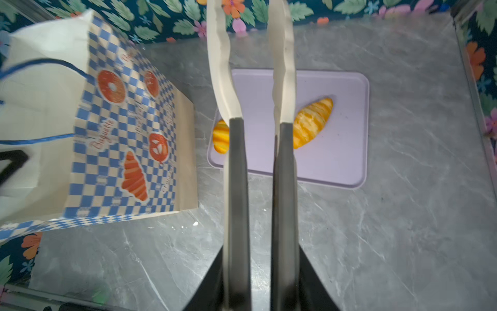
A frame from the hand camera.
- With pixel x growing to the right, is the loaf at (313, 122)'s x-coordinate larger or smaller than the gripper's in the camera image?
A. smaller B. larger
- B
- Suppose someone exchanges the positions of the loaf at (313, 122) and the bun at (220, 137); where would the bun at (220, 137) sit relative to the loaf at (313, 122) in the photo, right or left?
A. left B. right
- B
